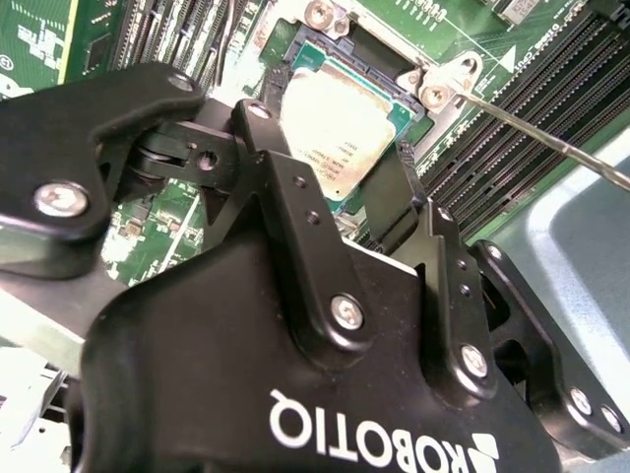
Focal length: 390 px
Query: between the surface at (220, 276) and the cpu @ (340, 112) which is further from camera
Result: The cpu @ (340, 112)
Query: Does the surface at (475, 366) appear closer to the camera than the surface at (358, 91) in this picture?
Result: Yep
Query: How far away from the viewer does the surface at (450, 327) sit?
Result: 8.3 centimetres
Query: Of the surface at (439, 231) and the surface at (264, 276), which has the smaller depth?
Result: The surface at (264, 276)
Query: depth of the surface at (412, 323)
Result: 8.9 centimetres
